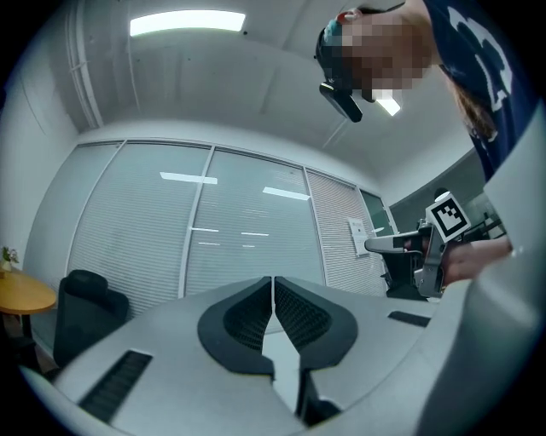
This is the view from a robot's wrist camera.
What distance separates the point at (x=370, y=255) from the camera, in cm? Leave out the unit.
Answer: 140.1
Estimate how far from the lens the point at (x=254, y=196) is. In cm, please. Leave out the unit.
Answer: 112.8
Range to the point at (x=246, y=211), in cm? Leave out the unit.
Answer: 103.2
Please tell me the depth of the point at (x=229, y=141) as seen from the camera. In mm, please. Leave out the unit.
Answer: 1316
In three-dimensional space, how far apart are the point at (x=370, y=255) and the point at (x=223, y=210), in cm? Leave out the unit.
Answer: 179.1
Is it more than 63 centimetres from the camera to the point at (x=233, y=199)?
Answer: yes
